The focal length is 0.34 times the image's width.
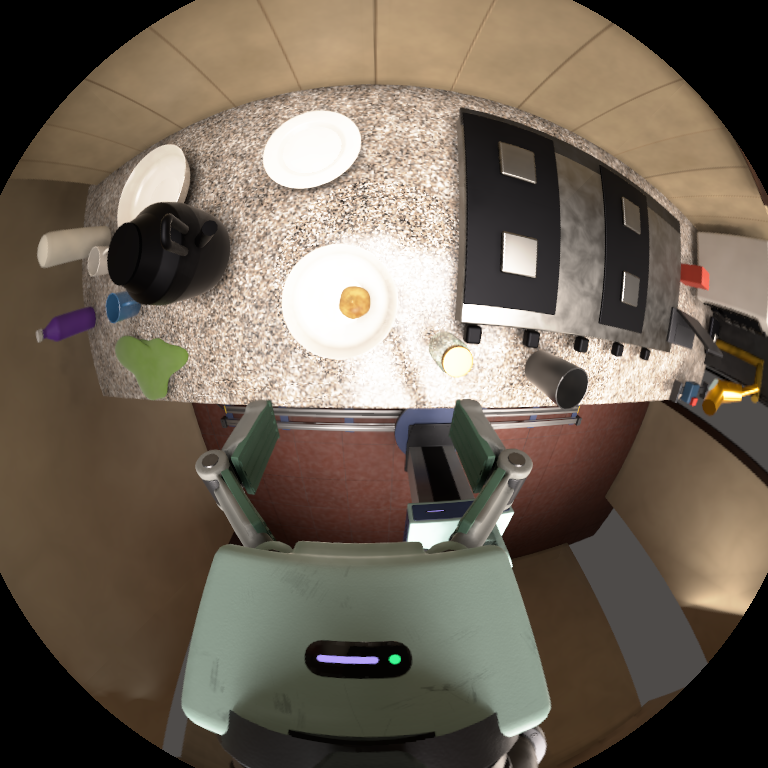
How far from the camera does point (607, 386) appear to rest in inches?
24.39

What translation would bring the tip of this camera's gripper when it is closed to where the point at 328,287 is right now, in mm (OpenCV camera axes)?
(-105, -220, 371)

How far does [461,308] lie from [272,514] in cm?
240.2

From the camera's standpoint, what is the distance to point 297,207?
0.44 meters

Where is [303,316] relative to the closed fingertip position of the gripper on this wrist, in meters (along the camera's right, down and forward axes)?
(-0.160, -0.162, 0.382)

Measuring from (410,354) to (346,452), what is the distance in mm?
1352

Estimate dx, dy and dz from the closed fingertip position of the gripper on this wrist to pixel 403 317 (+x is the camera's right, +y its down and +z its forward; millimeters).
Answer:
(53, -161, 406)

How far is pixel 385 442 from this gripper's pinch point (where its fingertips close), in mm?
1648

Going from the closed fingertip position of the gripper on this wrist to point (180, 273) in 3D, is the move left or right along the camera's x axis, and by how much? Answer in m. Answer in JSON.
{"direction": "left", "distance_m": 0.344}

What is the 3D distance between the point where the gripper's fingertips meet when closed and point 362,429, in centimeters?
154.2

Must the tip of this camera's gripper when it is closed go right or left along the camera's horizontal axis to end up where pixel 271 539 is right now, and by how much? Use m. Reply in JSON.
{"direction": "left", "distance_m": 0.025}

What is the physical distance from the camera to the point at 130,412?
0.97 m

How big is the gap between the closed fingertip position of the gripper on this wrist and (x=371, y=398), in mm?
478

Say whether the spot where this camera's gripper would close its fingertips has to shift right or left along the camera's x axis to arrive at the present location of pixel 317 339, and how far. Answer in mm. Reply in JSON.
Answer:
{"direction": "left", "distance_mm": 131}

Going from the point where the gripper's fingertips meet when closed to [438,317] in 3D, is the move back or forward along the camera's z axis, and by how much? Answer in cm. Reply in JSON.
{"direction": "forward", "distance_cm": 40.7}

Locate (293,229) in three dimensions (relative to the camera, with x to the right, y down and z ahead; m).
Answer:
(-0.193, -0.330, 0.459)

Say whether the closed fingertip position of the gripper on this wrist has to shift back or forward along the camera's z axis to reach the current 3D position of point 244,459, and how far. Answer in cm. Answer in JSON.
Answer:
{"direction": "back", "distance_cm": 4.3}

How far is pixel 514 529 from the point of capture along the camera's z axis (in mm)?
2261

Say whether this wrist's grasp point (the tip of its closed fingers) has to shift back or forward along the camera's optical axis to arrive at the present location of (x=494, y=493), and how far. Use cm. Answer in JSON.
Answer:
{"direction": "back", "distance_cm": 5.7}

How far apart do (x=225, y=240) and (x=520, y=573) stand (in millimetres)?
3909
